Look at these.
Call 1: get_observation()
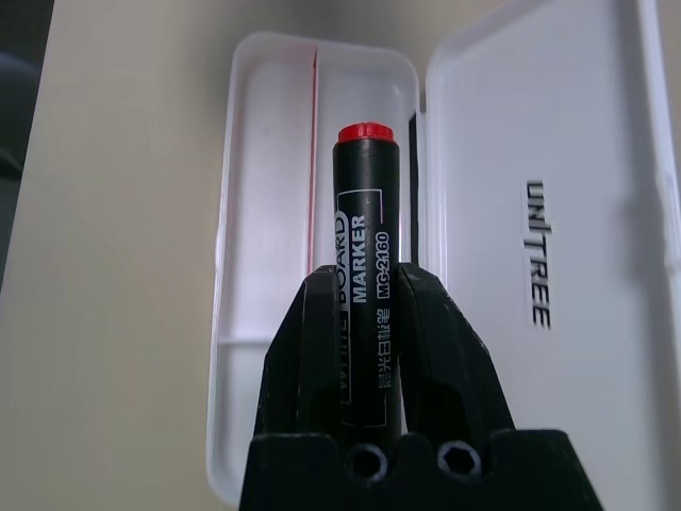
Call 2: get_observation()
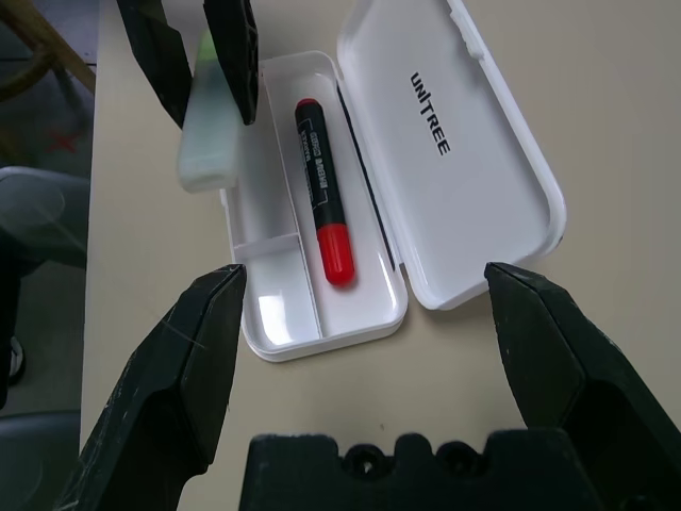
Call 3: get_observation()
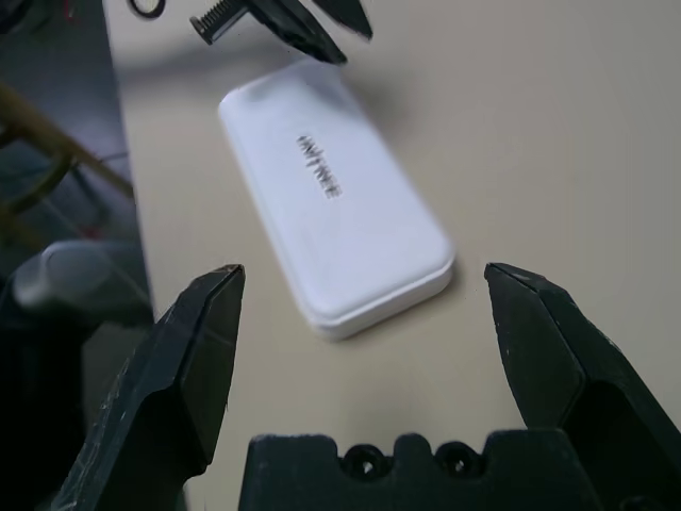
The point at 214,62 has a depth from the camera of 35.7 cm.
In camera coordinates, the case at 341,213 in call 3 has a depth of 26.0 cm.
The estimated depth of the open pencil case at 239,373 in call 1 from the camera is 17.4 cm.
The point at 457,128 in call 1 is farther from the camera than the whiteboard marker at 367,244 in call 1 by 7.8 cm.
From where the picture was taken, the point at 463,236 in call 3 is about 24.4 cm away.
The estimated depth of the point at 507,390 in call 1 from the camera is 15.5 cm.
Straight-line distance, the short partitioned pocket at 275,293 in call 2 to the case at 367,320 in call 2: 5.2 cm.
